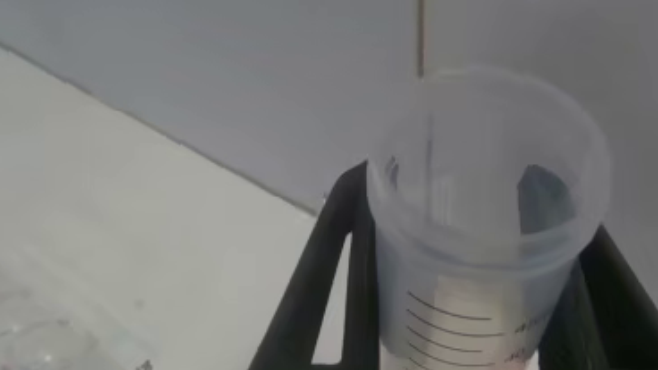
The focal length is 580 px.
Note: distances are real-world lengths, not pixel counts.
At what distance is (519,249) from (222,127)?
41.7cm

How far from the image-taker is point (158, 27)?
445 mm

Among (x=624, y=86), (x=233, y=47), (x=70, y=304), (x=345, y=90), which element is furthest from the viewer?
(x=70, y=304)

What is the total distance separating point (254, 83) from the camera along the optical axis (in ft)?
1.34

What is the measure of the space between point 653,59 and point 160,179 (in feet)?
1.38

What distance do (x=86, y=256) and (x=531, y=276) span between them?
451 millimetres

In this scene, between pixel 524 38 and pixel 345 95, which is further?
pixel 345 95

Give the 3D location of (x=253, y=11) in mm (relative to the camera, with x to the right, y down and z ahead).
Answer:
(-43, -103, 359)

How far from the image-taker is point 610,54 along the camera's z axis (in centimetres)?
22.0

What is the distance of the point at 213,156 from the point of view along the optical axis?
1.736ft

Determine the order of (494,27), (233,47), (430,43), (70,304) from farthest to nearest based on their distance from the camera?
(70,304)
(233,47)
(430,43)
(494,27)

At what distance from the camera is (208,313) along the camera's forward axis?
429mm

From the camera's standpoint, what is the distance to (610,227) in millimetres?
277

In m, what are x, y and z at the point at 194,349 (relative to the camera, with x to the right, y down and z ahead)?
(-0.091, 0.113, 0.409)

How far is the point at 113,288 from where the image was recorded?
45.4 cm

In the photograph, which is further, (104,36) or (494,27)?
(104,36)

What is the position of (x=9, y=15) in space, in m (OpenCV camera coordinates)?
(-0.309, -0.166, 0.620)

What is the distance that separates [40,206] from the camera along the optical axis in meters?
0.53

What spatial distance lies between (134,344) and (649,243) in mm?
337

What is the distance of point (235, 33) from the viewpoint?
15.18 inches

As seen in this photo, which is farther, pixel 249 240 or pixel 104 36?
pixel 104 36

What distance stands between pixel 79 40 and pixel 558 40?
44.9cm

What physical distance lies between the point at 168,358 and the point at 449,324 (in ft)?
1.15
